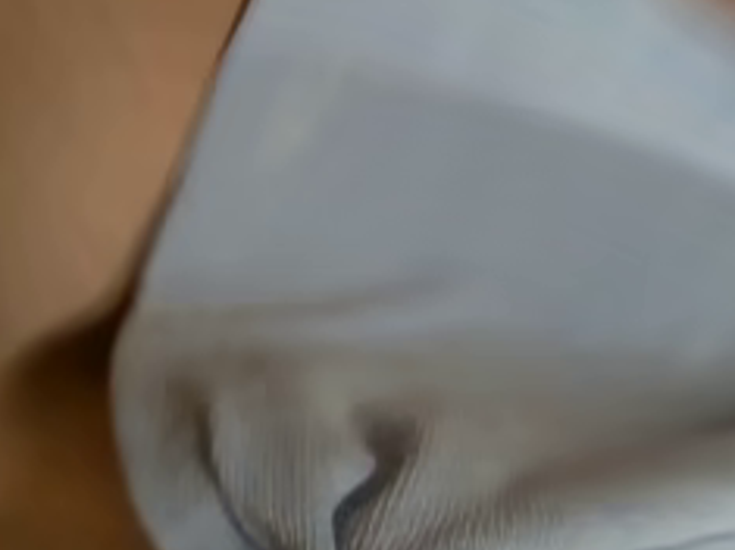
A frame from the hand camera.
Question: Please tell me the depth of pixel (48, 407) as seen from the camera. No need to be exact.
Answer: 14 centimeters

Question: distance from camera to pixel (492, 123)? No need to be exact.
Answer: 17 centimeters

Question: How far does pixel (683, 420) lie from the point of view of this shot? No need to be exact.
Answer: 19 centimeters

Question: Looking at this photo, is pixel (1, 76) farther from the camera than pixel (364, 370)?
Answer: No

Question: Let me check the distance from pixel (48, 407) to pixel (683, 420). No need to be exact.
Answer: 11 centimeters

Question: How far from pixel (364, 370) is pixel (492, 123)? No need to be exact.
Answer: 5 centimeters

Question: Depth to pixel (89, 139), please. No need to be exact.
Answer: 14 centimeters

